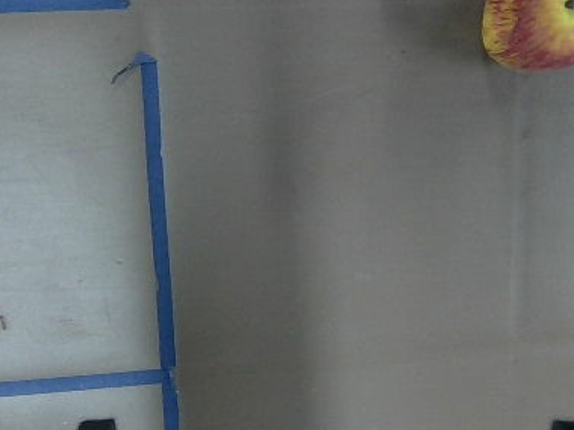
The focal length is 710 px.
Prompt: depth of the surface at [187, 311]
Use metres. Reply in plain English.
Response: From where the picture was taken, the surface at [187, 311] is about 0.449 m away.

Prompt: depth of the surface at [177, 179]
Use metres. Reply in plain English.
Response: From where the picture was taken, the surface at [177, 179] is about 0.434 m away.

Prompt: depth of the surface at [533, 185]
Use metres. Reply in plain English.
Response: From where the picture was taken, the surface at [533, 185] is about 0.473 m away.

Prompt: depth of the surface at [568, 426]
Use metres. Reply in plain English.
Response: From where the picture was taken, the surface at [568, 426] is about 0.131 m away.

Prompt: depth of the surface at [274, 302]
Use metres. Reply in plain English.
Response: From where the picture was taken, the surface at [274, 302] is about 0.458 m away.

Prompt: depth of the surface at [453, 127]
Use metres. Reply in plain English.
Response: From where the picture was taken, the surface at [453, 127] is about 0.456 m away.

